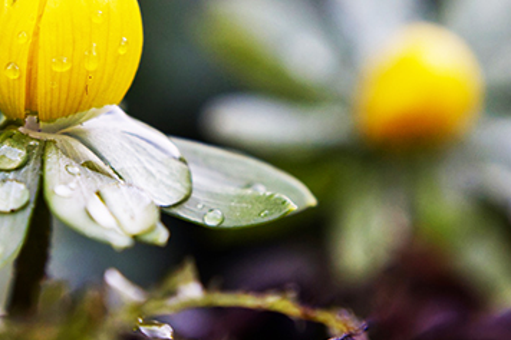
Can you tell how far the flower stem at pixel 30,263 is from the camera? That's 9.3 cm.
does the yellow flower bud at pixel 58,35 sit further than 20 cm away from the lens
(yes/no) no
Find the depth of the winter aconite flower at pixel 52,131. Close to 9.6 cm.
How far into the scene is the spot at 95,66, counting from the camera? 9.3 cm or so.
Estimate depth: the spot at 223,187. 9.4 cm or so.
